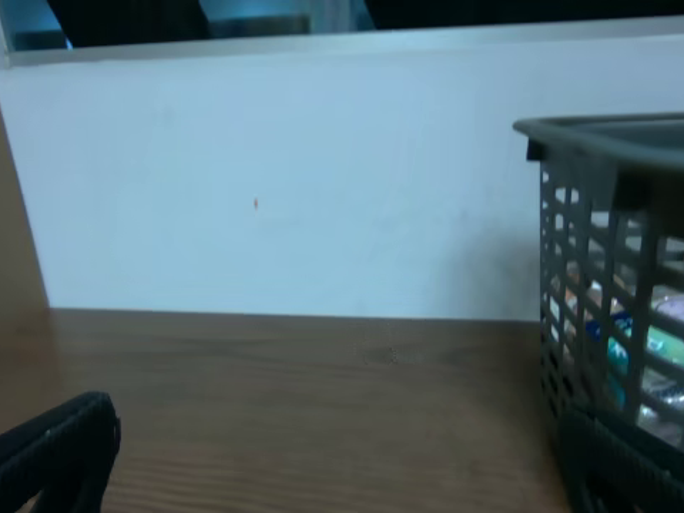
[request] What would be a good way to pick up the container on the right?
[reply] Grip it firmly by its rim and keep it level so the contents don't spill out.
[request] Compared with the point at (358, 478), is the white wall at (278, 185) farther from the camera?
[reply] Yes
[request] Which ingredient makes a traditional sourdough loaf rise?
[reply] A sourdough starter
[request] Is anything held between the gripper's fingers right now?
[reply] No, nothing is held.
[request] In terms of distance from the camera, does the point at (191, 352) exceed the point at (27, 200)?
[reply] No
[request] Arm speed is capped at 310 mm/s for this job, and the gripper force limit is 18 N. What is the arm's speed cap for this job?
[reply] The arm's speed is capped at 310 mm/s.
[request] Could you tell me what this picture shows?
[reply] A dark plastic basket with colourful items inside sits on a brown wood-grain surface in front of a white wall or panel, with two black gripper fingers at the lower edges.
